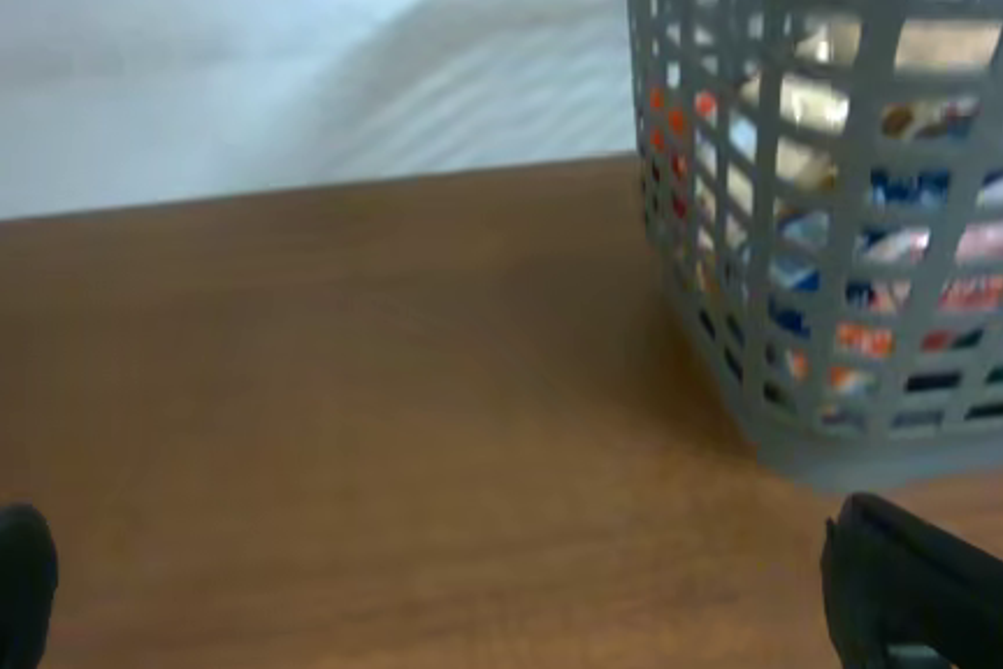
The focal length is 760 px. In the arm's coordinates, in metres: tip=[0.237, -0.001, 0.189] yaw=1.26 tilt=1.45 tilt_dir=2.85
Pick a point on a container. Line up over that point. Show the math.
Container: at (925, 205)
Going straight down, the gripper lands: below the picture
Error right in the picture ≈ 0.148 m
Error up in the picture ≈ 0.158 m
Picture right, in the arm's axes = (cos(yaw), sin(yaw)) = (cos(1.26), sin(1.26)) = (0.306, 0.952)
Picture up, in the arm's axes = (-sin(yaw), cos(yaw)) = (-0.952, 0.306)
Move = error right × picture right + error up × picture up = 0.148 × (0.306, 0.952) + 0.158 × (-0.952, 0.306) = (-0.105, 0.189) m
Goal = tip + move = (0.237, -0.001) + (-0.105, 0.189) = (0.132, 0.188) m
Length of the move = √((-0.105)² + 0.189²) = 0.216 m
Lined up already (within 0.02 m)? 0.216 ≥ 0.02, so no
